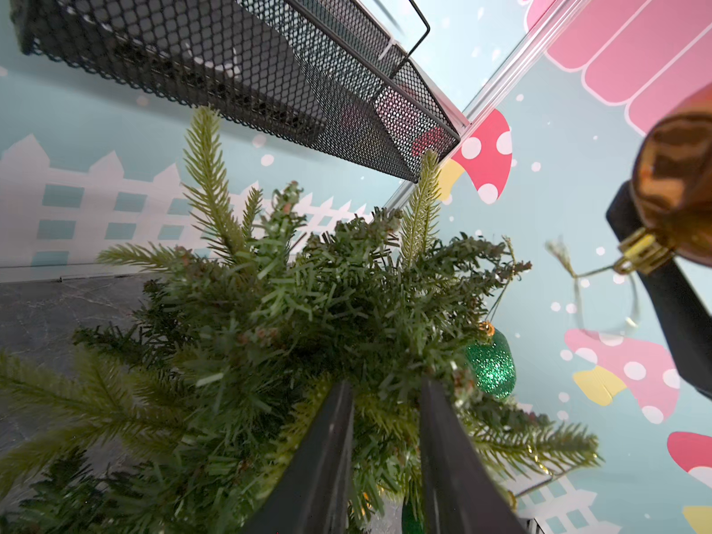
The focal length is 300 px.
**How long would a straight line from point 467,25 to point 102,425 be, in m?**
My estimate is 0.648m.

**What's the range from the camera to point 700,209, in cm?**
6.4cm.

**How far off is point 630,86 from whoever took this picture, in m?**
That's 0.481m.

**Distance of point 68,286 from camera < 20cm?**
no

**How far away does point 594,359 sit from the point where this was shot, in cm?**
Somewhere near 54.1cm.

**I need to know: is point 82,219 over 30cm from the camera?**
yes

